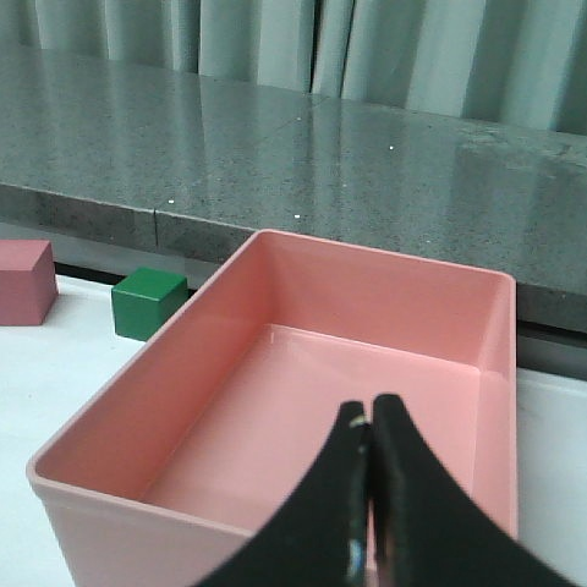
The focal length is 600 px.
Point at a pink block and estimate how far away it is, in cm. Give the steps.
Position in the image: (18, 290)
Edge pixels: (18, 240), (18, 324)
Span in pixels = 324 − 240 = 84 px
Physical span ≈ 8.3 cm
Depth = focal length × physical span / span in pixels = 600 × 8.3 / 84 = 59.3 cm
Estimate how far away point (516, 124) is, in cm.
99.1
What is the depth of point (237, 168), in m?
0.700
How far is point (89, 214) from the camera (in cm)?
59.5
